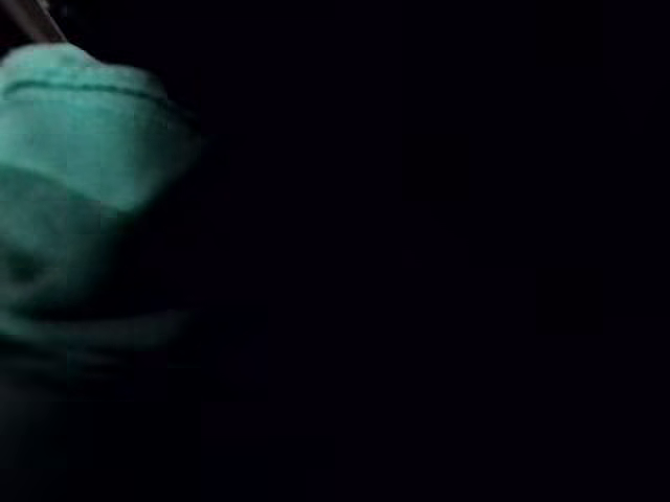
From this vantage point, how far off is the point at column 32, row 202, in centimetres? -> The distance from the camera to the point at column 32, row 202 is 7.0 centimetres.
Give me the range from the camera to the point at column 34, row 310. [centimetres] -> The range from the camera to the point at column 34, row 310 is 6.8 centimetres.
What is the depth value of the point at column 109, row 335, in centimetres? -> The z-distance from the camera to the point at column 109, row 335 is 7.1 centimetres.
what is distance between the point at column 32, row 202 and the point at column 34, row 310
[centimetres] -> The Euclidean distance from the point at column 32, row 202 to the point at column 34, row 310 measures 2.4 centimetres.
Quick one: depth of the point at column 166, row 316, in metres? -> Looking through the camera, the point at column 166, row 316 is about 0.076 metres away.
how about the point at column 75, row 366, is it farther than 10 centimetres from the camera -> no
